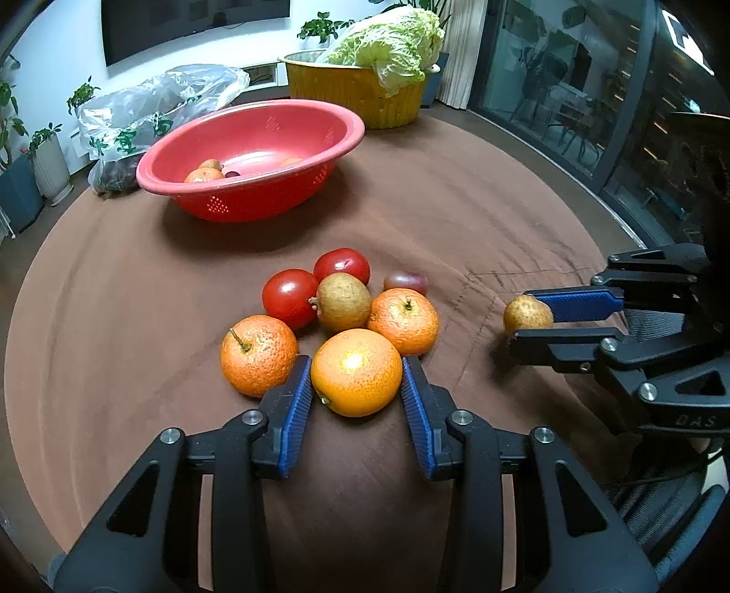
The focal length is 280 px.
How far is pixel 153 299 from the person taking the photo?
6.10 inches

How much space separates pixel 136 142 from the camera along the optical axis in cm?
19.5

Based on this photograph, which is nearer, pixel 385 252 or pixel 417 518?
pixel 417 518

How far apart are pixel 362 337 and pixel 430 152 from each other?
0.931ft

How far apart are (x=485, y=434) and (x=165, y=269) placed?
212mm

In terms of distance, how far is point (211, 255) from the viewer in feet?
0.594

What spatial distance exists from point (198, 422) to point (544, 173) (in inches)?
83.76

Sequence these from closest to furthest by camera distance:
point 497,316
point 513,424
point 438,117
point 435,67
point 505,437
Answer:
1. point 505,437
2. point 513,424
3. point 497,316
4. point 435,67
5. point 438,117

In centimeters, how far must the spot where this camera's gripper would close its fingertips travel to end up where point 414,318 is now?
3.6

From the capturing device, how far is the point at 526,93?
176.7 cm

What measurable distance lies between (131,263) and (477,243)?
0.279 meters

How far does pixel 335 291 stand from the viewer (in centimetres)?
12.5

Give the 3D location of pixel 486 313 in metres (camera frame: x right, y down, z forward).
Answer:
(0.080, 0.012, 0.161)

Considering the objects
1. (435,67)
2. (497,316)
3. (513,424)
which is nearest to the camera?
(513,424)

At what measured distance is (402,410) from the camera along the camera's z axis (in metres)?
0.127

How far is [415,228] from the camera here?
8.27 inches

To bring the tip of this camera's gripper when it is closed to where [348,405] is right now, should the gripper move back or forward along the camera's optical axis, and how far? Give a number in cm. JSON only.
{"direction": "back", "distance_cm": 2.7}

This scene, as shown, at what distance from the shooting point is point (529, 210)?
0.819 ft

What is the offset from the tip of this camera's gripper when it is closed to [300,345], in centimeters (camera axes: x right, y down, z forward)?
(-2.9, -0.7, 1.4)

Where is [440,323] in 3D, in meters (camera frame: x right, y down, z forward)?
(0.049, 0.018, 0.160)

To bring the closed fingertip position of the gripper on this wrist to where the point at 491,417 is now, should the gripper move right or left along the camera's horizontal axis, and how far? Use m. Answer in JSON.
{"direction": "right", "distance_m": 0.070}

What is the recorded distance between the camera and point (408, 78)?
0.769 feet

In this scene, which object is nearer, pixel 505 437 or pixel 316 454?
pixel 505 437

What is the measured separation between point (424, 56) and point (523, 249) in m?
0.259

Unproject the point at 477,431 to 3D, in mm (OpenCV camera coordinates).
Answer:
(35, 40, 69)

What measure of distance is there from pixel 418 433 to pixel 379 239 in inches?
5.61

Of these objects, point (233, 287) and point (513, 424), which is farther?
point (233, 287)
